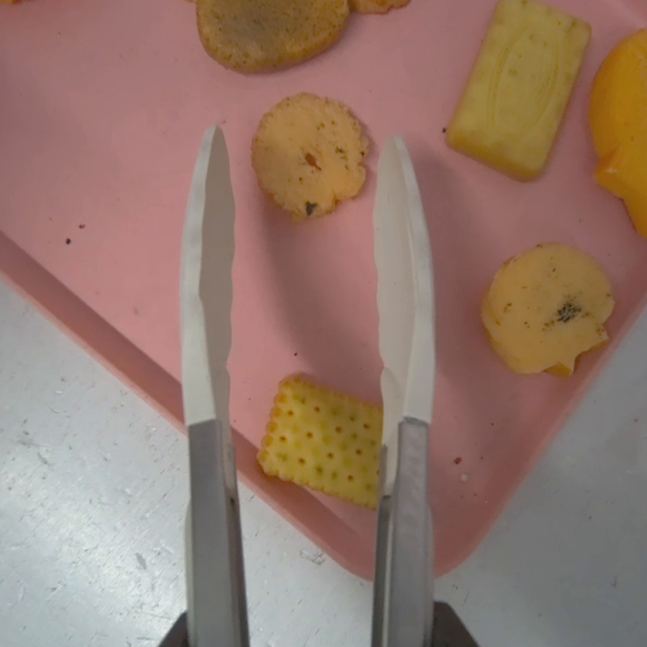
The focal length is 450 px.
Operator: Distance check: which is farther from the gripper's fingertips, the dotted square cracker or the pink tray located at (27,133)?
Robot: pink tray
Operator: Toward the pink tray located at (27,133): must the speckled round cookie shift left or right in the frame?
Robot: left
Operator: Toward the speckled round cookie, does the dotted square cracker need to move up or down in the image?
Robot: up
